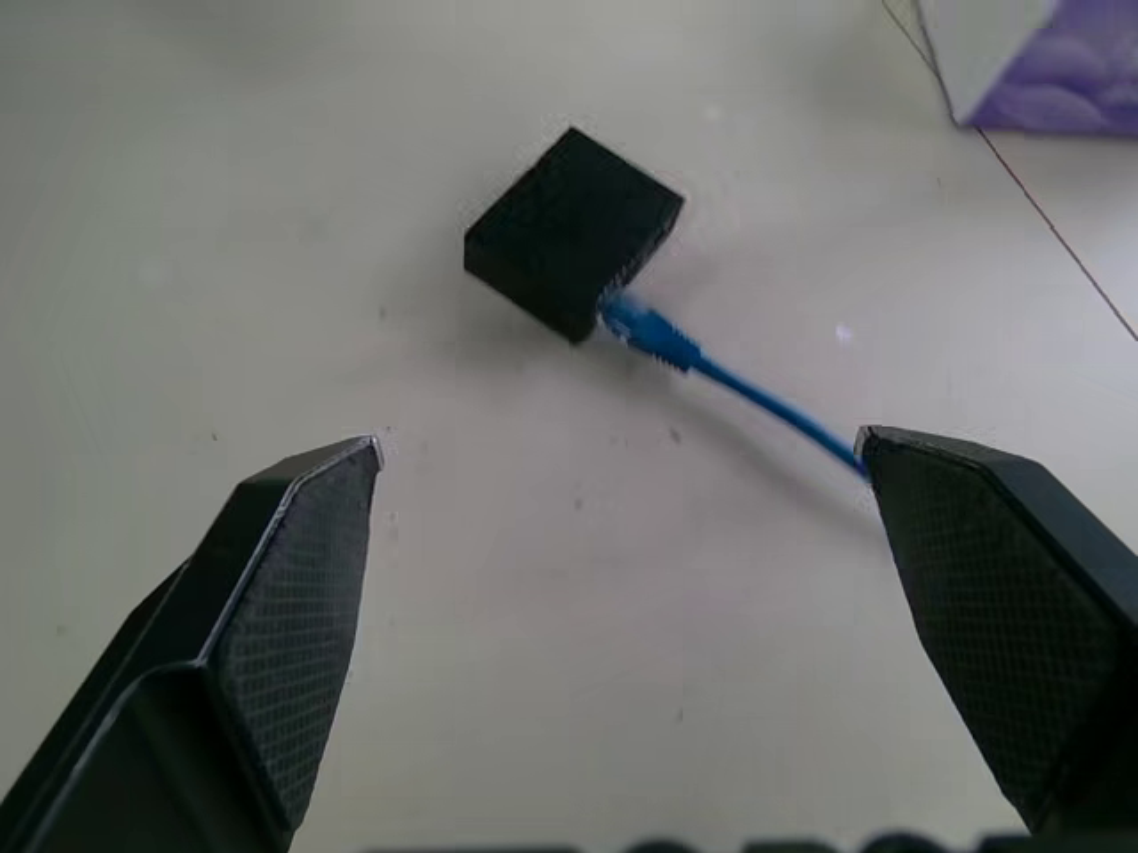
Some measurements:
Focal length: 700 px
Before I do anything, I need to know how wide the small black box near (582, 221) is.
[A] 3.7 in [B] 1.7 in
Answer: B
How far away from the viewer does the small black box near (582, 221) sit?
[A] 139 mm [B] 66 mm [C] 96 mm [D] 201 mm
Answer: D
